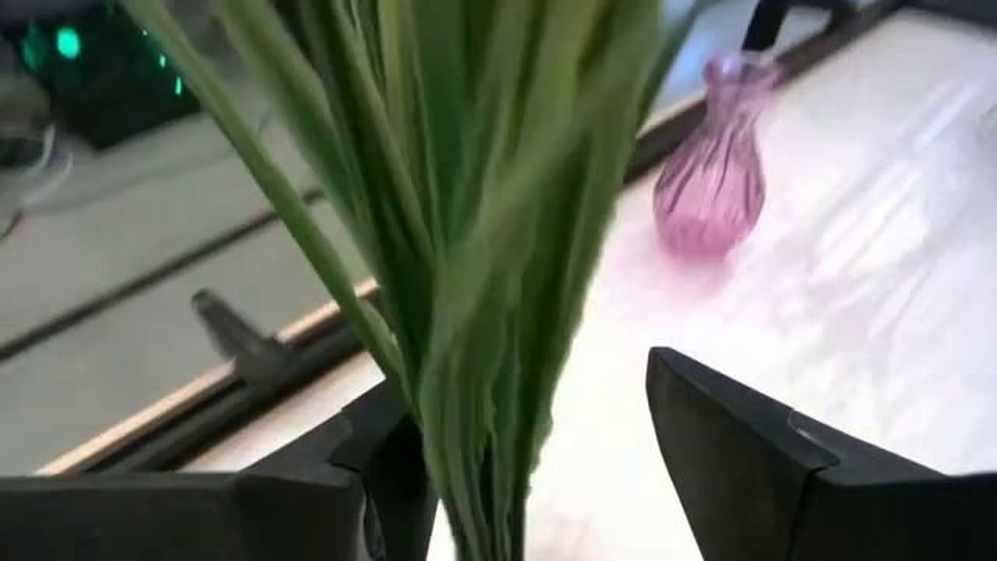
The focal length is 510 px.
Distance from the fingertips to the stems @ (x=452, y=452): 1.6 in.
